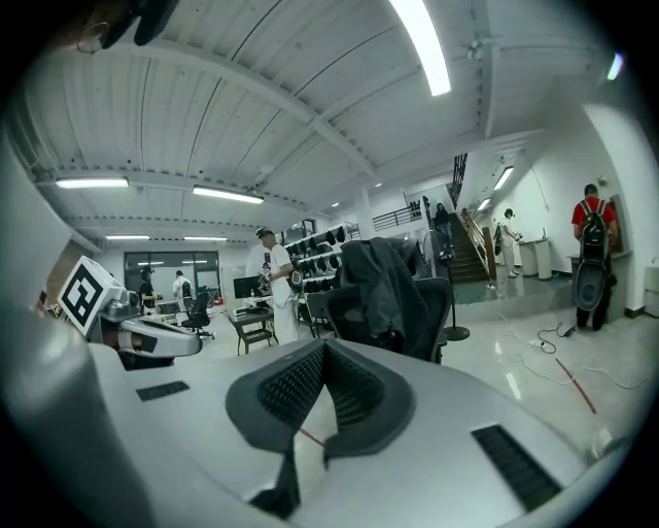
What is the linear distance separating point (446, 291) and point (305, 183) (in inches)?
121.45

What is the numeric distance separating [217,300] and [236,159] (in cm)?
515.4

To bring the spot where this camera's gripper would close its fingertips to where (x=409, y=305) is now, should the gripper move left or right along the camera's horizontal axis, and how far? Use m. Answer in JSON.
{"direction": "right", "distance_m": 0.296}

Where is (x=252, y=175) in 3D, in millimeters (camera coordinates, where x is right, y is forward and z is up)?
(-1330, 2340, 1511)

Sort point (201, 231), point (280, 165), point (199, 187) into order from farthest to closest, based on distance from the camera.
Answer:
point (201, 231) → point (280, 165) → point (199, 187)

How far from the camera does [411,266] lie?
0.555 m

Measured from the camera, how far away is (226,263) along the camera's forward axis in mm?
5046

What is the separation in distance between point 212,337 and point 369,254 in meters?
3.875

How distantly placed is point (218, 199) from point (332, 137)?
2604mm

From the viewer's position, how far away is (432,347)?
0.544 meters

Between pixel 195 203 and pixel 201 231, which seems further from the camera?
pixel 201 231

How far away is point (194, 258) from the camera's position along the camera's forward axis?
4.296m

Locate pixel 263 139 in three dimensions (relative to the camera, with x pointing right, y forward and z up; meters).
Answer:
(-0.876, 1.650, 1.628)

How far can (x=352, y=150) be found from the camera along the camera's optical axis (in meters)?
1.987

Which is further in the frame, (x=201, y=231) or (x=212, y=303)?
(x=212, y=303)

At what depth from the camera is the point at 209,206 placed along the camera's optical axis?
2890 millimetres

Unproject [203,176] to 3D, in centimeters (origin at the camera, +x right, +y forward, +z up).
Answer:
(-207.9, 195.7, 141.9)

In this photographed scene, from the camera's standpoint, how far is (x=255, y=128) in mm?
1438

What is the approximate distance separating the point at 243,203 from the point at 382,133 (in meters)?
3.089

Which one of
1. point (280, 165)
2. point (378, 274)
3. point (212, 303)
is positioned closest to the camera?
point (378, 274)

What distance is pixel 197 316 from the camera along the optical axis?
2.605m

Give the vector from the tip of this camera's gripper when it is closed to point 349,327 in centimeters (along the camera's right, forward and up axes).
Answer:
(9.6, 54.8, -23.2)

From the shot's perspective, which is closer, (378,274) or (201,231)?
(378,274)

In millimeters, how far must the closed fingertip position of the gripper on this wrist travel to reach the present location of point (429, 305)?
569

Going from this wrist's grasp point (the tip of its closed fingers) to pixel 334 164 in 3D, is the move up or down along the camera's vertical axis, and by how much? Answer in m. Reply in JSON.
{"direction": "up", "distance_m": 1.763}

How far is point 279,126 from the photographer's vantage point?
1500mm

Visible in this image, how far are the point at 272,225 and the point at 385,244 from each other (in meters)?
4.959
